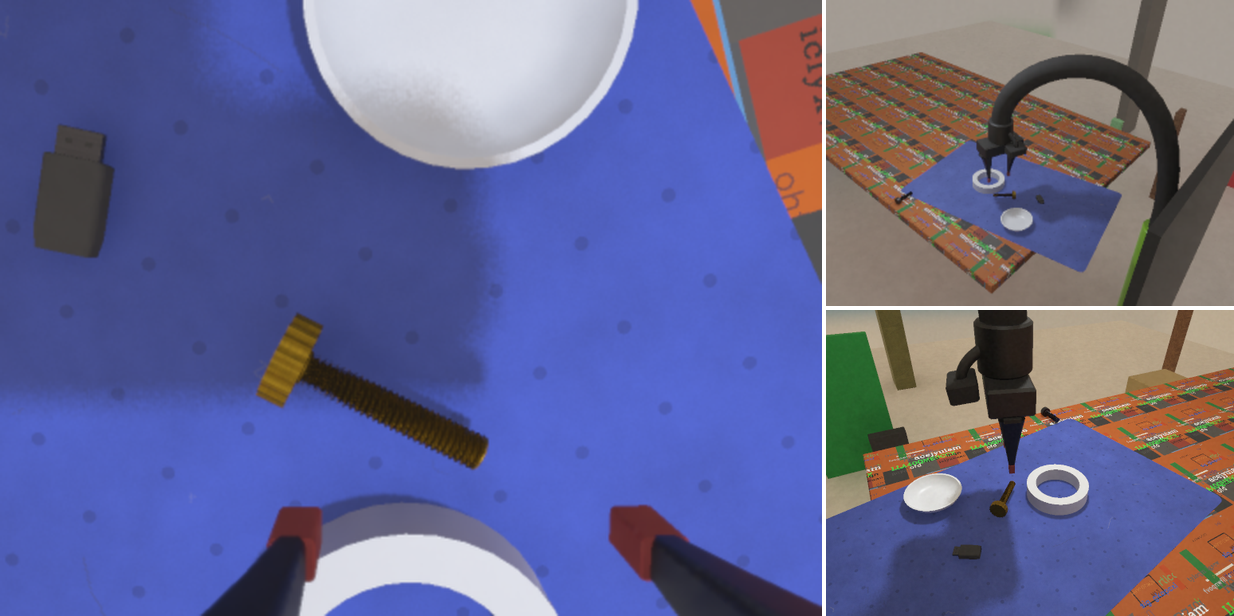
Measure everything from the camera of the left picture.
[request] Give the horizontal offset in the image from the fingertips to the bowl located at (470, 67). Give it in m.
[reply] right 0.011
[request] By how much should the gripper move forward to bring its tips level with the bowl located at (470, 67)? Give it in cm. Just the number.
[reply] 7.5
